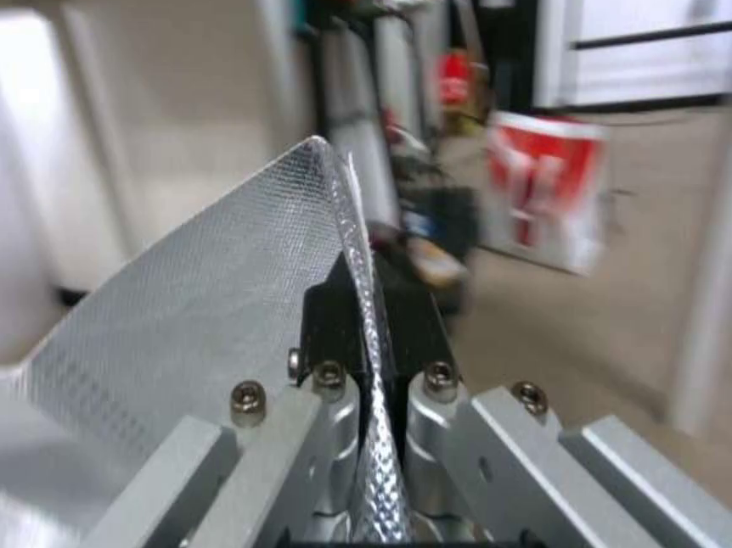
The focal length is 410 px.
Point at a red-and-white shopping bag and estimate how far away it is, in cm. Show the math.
Pixel: (546, 181)
Opposite edges: (484, 186), (600, 199)
Span in pixels = √((600 - 484)² + (199 - 186)²) = 117 px
Real span ≈ 31.6 cm
Depth = focal length × real span / span in pixels = 410 × 31.6 / 117 = 110.7 cm
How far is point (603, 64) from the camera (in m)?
2.360
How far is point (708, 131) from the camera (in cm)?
196.0
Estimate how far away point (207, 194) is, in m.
1.093
